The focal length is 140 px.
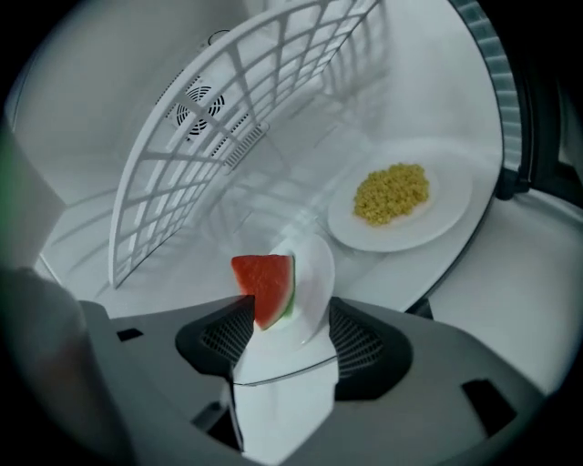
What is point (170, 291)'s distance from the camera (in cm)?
12.7

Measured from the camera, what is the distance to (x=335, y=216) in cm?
16.0

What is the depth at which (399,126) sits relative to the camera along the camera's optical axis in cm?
12.9

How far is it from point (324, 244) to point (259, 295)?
0.082 m

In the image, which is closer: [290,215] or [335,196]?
[335,196]

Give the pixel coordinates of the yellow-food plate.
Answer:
[446, 196]

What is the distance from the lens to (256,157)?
0.201m

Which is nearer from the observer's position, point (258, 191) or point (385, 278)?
point (385, 278)

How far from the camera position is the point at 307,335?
102mm

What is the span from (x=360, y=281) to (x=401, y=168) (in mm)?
124

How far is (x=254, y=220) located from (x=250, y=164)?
0.320 feet

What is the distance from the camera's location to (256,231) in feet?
0.831

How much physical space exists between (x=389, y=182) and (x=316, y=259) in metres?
0.111

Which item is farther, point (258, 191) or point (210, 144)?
point (258, 191)

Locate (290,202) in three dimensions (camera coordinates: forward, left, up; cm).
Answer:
(24.0, 0.2, 5.2)

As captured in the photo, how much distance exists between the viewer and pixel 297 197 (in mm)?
238

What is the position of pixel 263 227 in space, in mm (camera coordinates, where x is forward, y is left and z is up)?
(252, 52, 7)

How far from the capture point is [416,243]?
0.233ft

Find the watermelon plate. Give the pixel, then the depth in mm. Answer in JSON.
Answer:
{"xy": [314, 274], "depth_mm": 133}
